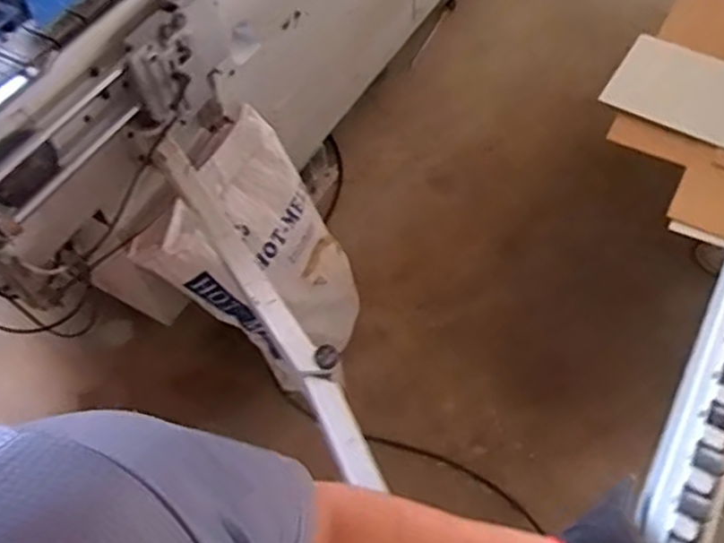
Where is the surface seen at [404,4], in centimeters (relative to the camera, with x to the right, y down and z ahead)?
(12.3, -76.2, 199.8)

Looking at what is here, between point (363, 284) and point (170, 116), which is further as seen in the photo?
point (363, 284)

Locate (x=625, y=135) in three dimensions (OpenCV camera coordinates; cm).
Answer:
(67.6, -34.7, 176.4)

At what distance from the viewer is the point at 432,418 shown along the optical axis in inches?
66.72

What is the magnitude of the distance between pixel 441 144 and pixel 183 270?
101.3cm

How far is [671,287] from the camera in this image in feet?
5.661

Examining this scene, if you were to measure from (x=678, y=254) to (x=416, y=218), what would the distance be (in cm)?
71.1

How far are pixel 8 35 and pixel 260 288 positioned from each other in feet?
1.840

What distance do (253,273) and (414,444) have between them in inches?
29.10

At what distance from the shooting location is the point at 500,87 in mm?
2567

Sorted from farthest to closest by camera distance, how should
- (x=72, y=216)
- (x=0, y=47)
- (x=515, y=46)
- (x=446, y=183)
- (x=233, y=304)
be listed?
(x=515, y=46) → (x=446, y=183) → (x=233, y=304) → (x=72, y=216) → (x=0, y=47)

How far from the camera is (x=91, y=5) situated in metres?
1.176

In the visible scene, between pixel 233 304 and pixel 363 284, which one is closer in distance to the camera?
pixel 233 304

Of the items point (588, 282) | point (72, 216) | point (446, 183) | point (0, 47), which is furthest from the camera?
point (446, 183)

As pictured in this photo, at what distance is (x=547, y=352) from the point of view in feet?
5.800

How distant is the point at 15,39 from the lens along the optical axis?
113.5cm

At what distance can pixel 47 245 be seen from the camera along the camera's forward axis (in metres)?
1.265

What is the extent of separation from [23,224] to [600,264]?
1.329 metres

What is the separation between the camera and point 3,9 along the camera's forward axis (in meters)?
1.086

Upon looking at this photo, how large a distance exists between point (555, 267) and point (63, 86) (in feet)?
4.046

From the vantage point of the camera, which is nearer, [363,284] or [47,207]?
[47,207]

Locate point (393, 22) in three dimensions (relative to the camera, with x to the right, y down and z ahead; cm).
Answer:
(9.2, -71.0, 199.6)

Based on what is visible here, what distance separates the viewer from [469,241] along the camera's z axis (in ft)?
6.368
